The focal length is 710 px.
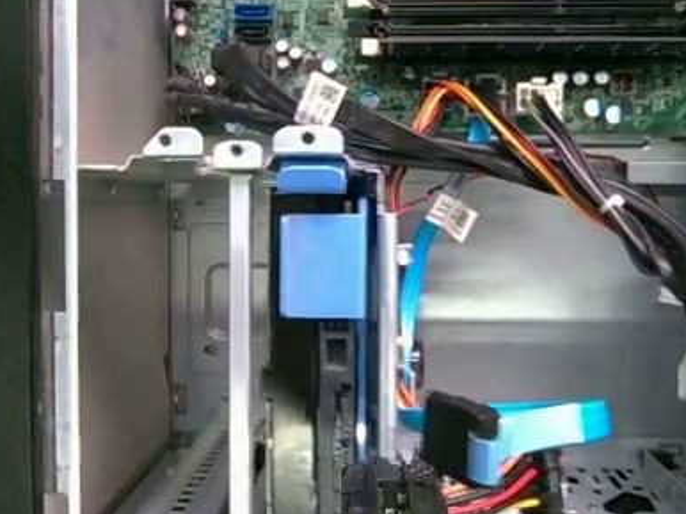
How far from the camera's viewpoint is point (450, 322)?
334 millimetres

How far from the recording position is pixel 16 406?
0.166 meters

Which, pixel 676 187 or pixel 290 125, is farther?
pixel 676 187

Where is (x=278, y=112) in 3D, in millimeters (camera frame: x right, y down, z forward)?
(-24, -53, 255)

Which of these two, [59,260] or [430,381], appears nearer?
[59,260]

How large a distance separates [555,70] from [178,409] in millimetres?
231

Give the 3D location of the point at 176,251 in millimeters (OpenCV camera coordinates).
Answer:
(-78, -3, 334)

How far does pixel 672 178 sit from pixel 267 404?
22.3cm

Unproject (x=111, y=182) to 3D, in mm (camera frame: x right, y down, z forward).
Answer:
(-84, -27, 253)

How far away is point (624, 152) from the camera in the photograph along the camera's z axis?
314mm

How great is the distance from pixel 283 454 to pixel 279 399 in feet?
0.048

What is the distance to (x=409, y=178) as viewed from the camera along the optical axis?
0.282m

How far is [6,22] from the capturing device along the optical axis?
0.159 meters

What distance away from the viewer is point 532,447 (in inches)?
5.36

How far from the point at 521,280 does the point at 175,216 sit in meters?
0.166

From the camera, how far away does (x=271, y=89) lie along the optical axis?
251 millimetres

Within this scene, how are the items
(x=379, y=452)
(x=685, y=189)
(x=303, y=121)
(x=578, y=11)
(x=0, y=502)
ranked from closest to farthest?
(x=0, y=502)
(x=379, y=452)
(x=303, y=121)
(x=578, y=11)
(x=685, y=189)

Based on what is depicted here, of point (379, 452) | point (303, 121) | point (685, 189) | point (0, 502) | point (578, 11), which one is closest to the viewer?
point (0, 502)

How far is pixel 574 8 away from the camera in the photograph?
295mm

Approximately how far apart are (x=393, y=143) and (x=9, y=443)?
150 millimetres

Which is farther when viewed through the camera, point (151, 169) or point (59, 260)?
point (151, 169)

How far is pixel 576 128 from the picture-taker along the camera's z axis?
30.5 centimetres

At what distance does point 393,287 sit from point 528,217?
0.531 feet
